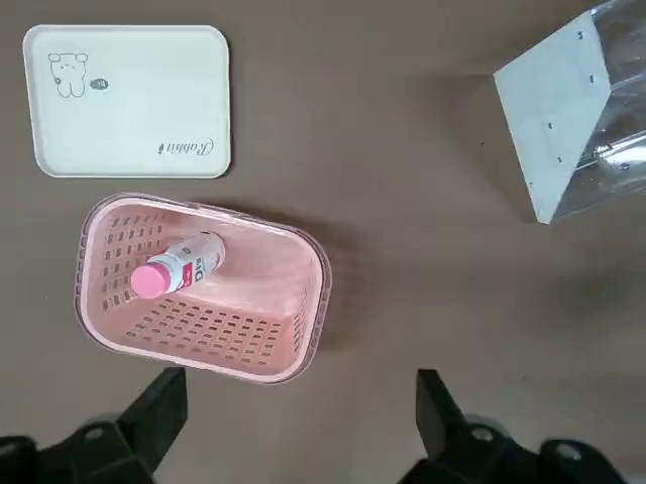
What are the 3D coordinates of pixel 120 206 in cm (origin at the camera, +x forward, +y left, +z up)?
(45.5, 23.8, 4.8)

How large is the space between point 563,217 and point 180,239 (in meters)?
0.60

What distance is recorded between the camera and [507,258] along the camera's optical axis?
62.1 centimetres

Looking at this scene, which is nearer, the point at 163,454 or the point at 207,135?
the point at 163,454

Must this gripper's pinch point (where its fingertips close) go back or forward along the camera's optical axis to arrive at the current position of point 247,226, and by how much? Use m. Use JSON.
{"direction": "forward", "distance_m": 0.298}

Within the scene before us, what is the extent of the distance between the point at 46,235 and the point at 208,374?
350 mm

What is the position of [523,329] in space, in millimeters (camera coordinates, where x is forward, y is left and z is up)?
(639, -326, -134)

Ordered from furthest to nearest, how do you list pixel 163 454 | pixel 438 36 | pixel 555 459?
pixel 438 36 → pixel 163 454 → pixel 555 459

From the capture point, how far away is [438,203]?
0.61m

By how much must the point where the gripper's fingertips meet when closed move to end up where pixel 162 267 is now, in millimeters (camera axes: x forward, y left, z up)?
(278, 173, 28)

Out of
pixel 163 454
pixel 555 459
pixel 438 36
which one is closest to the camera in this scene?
pixel 555 459

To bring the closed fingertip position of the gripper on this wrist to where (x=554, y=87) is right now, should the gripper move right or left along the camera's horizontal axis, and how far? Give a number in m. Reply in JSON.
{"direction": "right", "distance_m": 0.273}

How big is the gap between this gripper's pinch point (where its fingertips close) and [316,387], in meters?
0.54

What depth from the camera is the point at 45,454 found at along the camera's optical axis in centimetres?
9.8

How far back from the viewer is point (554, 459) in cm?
8.8

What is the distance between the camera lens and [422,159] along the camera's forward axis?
59.9 centimetres

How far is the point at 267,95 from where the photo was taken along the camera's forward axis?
590 millimetres

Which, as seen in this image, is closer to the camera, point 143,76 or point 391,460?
point 143,76

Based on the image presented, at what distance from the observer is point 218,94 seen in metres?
0.59

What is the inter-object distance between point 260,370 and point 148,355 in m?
0.14

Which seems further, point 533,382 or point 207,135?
point 533,382

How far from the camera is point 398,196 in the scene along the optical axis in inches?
23.99

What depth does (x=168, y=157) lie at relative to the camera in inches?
23.82

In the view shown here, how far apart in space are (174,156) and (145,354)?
0.981ft

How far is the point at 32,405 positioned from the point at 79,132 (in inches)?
19.07

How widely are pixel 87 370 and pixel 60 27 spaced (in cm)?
54.8

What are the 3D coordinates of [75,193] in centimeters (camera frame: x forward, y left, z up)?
(62.1, 39.9, 8.7)
